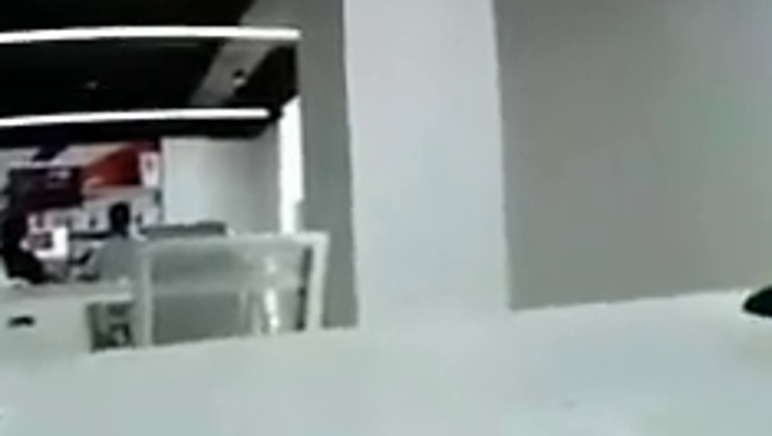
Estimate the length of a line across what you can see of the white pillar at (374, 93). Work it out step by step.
Physical span ≈ 81.9 cm
Opposite edges: (302, 98), (496, 85)
Span in pixels = √((496 − 302)² + (98 − 85)²) = 194 px
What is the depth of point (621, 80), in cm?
288.8
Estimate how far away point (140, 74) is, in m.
4.78
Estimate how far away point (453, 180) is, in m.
2.76
